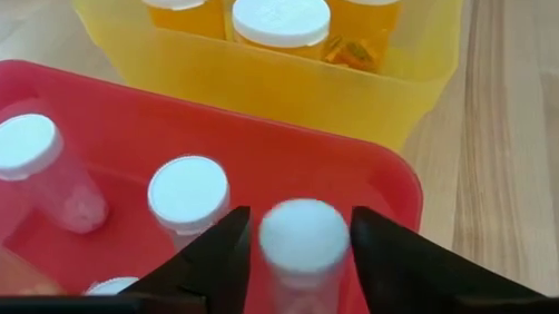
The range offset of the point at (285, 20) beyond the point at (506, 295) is 11 cm.
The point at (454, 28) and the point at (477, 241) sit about 10 cm from each other.
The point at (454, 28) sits 17 cm from the camera.
